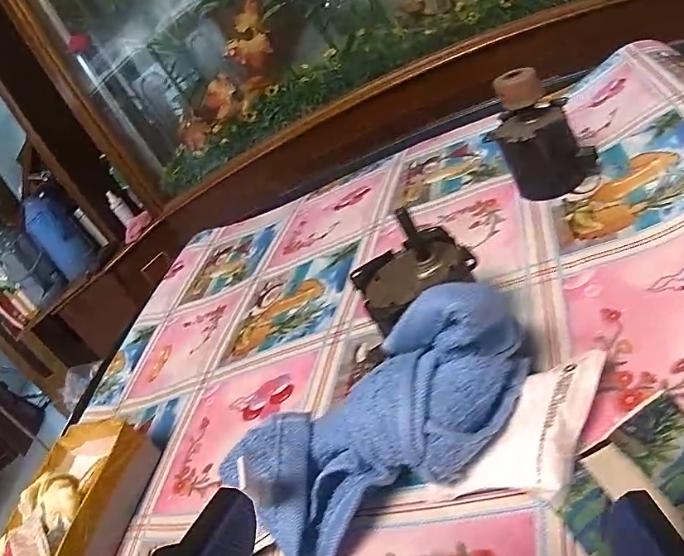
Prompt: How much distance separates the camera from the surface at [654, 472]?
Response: Roughly 150 mm.

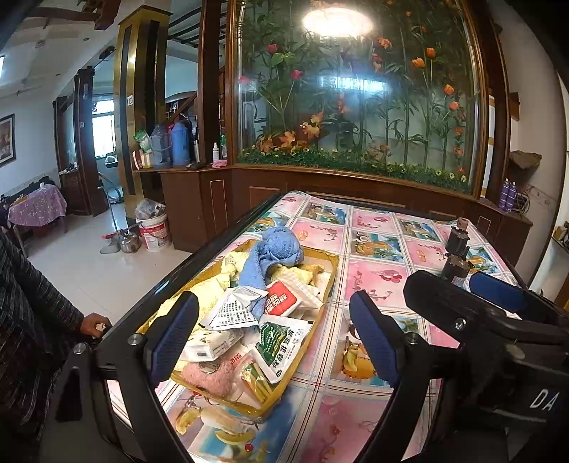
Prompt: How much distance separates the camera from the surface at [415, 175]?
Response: Roughly 1211 mm.

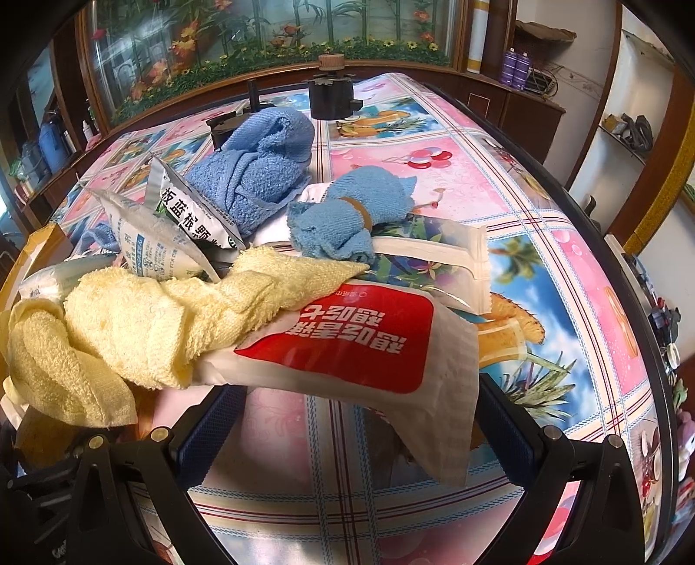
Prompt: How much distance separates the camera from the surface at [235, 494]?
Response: Roughly 85 mm.

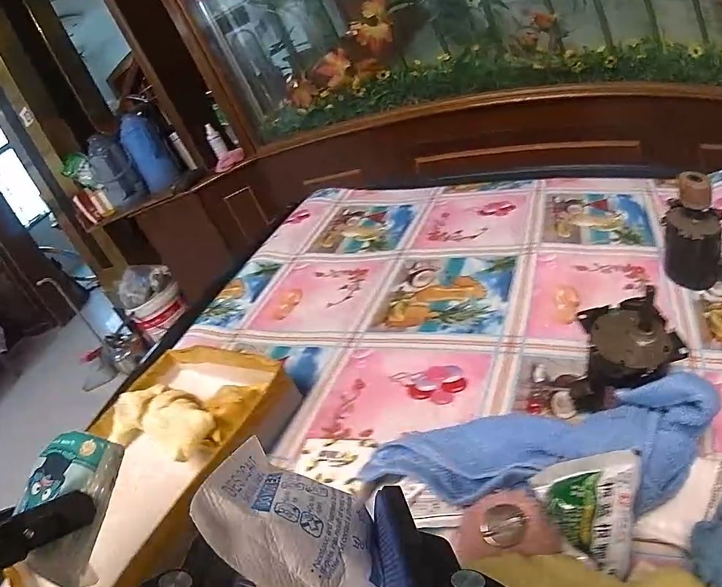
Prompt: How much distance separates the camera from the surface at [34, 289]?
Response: Roughly 3091 mm.

